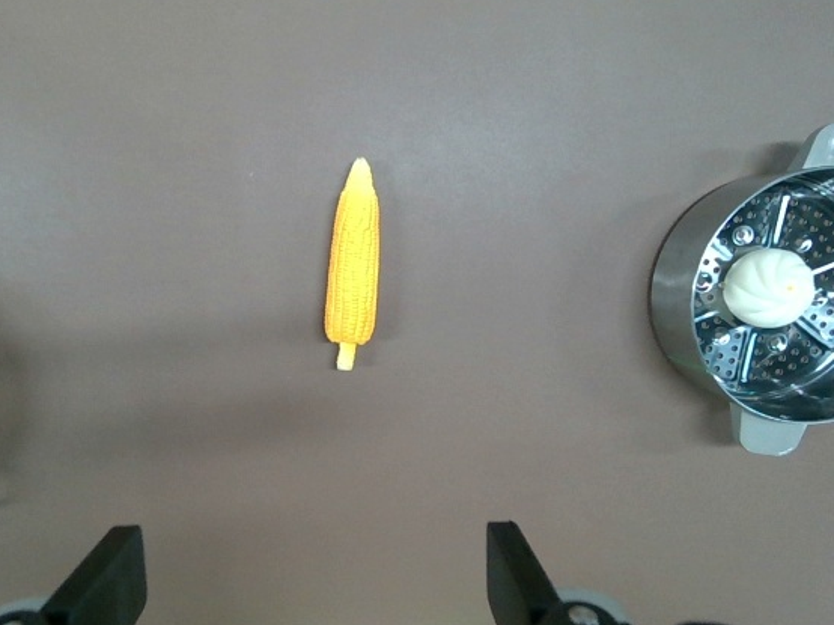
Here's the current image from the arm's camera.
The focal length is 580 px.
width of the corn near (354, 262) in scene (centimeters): 4.6
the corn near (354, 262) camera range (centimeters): 55.6
